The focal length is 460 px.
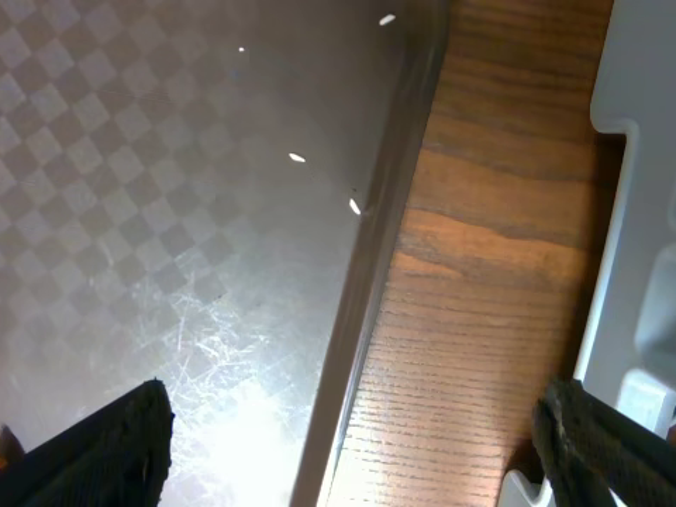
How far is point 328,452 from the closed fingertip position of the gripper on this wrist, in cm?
12.6

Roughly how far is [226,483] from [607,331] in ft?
0.577

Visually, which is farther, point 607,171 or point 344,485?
point 344,485

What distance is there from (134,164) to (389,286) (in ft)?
0.390

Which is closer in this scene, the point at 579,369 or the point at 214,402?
the point at 579,369

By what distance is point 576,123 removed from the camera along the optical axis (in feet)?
0.603

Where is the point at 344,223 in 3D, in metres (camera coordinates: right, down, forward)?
(0.003, -0.013, 0.191)

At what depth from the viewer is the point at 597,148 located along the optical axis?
18.5cm

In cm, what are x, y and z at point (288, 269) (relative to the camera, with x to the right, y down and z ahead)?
(-2.1, 0.7, 19.6)

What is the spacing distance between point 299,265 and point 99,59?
0.116 m

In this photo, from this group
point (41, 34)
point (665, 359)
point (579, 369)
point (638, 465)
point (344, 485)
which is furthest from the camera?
point (344, 485)

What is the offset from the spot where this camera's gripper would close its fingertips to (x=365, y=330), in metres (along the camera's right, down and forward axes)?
(0.010, -0.001, 0.104)

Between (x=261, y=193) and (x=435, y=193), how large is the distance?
7.3cm

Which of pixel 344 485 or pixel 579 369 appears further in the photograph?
pixel 344 485

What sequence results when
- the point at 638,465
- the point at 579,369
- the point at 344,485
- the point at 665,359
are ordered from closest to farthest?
the point at 638,465, the point at 665,359, the point at 579,369, the point at 344,485

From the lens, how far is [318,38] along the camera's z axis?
0.590ft

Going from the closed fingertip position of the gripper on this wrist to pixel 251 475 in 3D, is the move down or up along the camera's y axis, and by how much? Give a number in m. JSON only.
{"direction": "down", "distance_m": 0.069}

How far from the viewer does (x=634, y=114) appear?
0.504 ft

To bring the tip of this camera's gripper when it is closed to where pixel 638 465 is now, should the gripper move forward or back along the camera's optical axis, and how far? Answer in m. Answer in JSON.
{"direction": "back", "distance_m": 0.032}

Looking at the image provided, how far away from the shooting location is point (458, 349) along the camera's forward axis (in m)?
0.201

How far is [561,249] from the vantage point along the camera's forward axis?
19.2cm

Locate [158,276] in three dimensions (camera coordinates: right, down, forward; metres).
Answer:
(-0.077, 0.010, 0.198)

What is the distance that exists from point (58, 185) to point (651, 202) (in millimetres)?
222

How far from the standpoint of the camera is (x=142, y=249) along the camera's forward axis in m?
0.197

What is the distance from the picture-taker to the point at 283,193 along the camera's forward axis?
19.1cm

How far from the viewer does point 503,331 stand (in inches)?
7.84

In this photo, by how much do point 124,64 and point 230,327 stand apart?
11.7 centimetres
